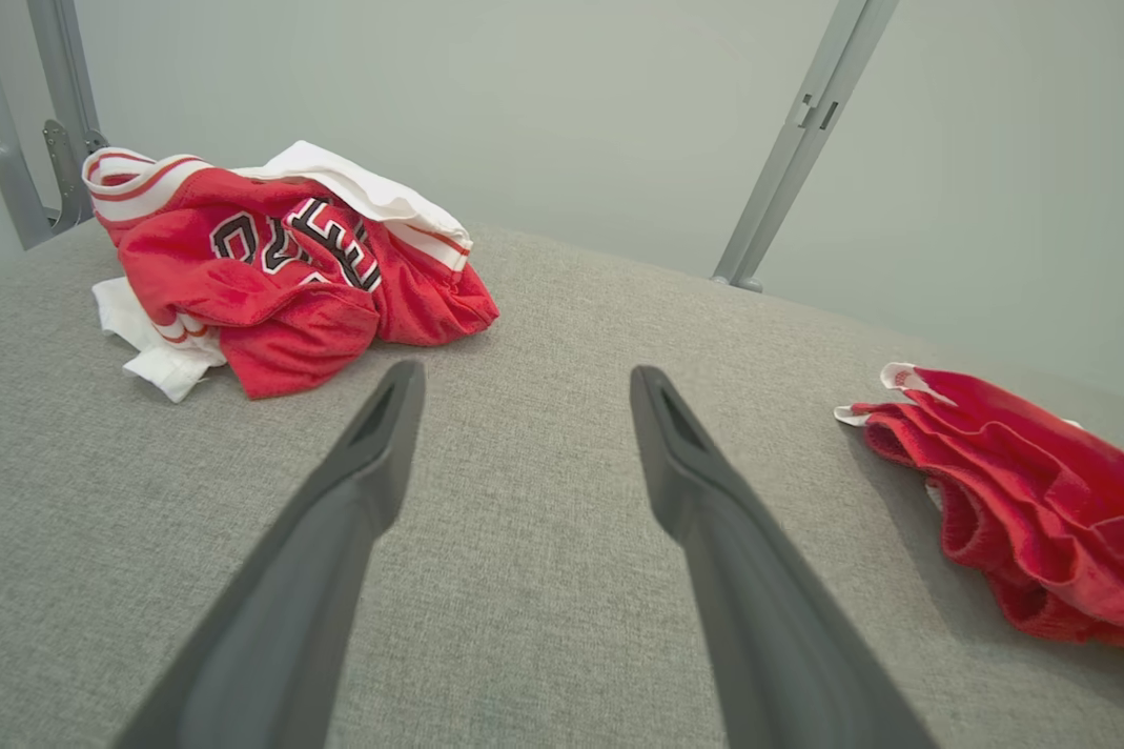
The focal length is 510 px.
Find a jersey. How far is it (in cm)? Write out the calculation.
Position in the image: (292, 277)
Edges: (125, 273), (470, 265)
Span in pixels = √((470 − 125)² + (273 − 265)²) = 345 px
True span ≈ 15.5 cm
Distance = focal length × true span ÷ span in pixels = 510 × 15.5 ÷ 345 = 22.9 cm
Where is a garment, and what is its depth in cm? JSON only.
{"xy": [1037, 498], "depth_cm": 19.8}
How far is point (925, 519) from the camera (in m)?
0.24
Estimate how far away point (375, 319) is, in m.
0.24
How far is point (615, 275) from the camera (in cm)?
40.1
